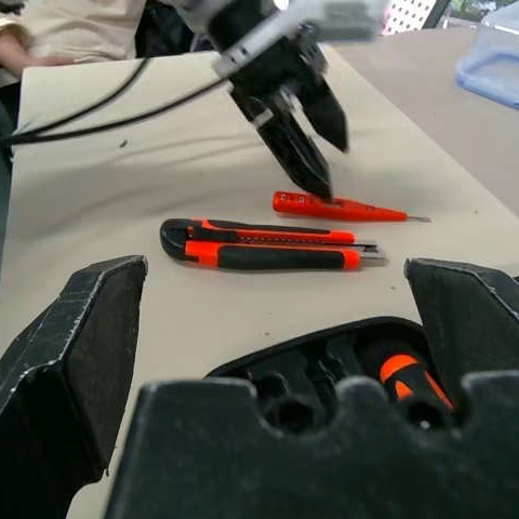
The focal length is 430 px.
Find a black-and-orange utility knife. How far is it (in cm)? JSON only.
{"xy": [218, 243], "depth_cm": 28.6}
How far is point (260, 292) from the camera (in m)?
0.275
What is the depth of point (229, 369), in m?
0.210
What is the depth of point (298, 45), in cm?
27.2
